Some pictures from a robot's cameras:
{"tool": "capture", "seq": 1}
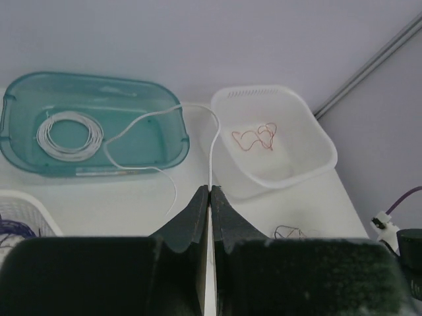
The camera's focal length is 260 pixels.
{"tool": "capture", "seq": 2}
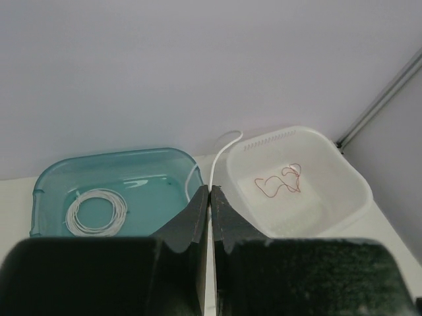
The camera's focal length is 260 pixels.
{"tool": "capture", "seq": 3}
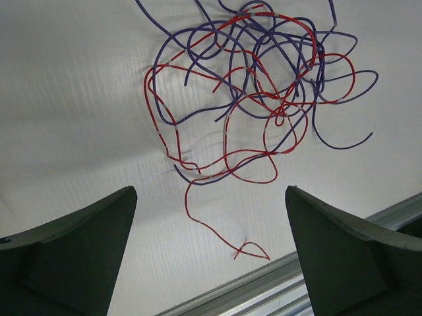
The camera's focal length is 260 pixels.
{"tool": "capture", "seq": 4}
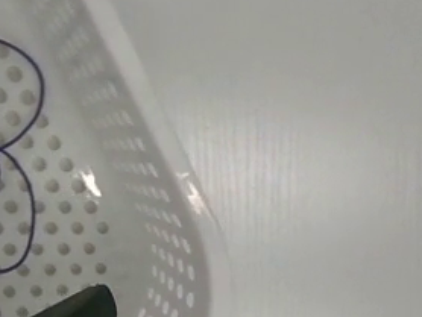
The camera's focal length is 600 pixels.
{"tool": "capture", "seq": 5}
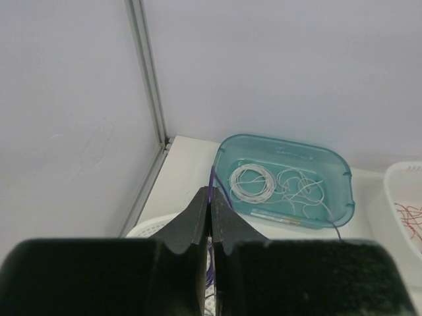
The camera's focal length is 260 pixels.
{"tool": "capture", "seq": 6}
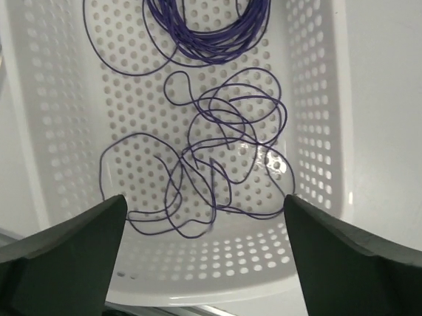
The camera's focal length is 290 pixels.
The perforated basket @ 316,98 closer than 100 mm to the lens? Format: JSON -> {"answer": false}
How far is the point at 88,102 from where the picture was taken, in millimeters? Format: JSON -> {"answer_mm": 290}
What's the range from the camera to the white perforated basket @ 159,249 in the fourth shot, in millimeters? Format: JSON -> {"answer_mm": 287}
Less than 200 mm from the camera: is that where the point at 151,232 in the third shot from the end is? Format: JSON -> {"answer": false}
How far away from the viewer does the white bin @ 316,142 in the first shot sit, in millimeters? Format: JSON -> {"answer_mm": 756}
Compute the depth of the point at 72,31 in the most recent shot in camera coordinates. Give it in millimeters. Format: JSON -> {"answer_mm": 280}
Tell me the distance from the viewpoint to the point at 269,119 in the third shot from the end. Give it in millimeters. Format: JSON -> {"answer_mm": 334}
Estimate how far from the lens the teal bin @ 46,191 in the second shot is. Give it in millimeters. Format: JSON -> {"answer_mm": 562}
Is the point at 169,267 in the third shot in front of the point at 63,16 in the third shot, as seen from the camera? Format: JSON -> {"answer": false}
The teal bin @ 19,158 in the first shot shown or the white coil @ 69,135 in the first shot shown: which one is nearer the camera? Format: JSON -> {"answer": "teal bin"}
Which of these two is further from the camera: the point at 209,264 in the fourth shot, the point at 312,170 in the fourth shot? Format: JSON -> {"answer": "point at 312,170 in the fourth shot"}
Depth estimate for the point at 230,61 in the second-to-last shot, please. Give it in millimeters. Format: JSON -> {"answer_mm": 625}
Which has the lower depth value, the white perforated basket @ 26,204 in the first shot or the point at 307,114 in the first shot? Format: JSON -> {"answer": "white perforated basket @ 26,204 in the first shot"}
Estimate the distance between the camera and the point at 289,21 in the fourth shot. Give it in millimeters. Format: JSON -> {"answer_mm": 336}
